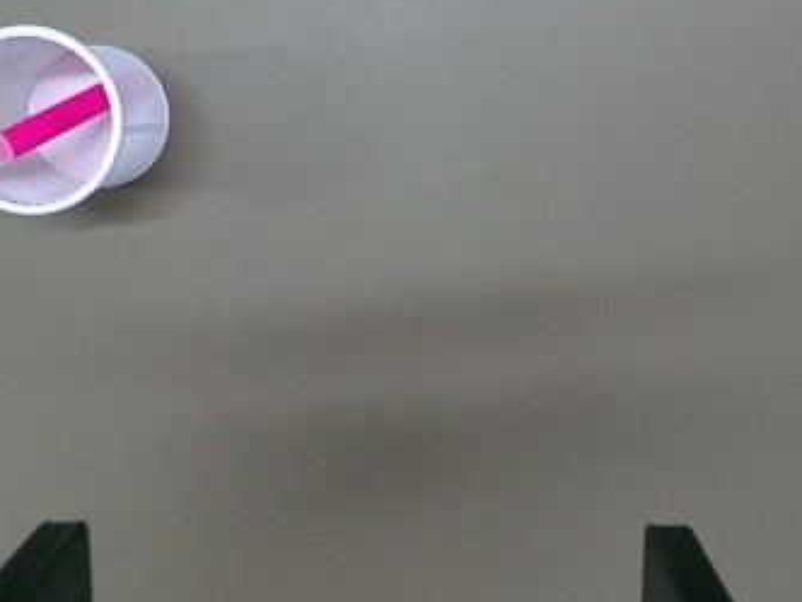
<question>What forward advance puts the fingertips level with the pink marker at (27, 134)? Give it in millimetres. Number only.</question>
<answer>302</answer>
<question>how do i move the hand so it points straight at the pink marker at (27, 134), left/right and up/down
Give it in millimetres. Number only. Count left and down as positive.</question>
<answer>[189, -64]</answer>
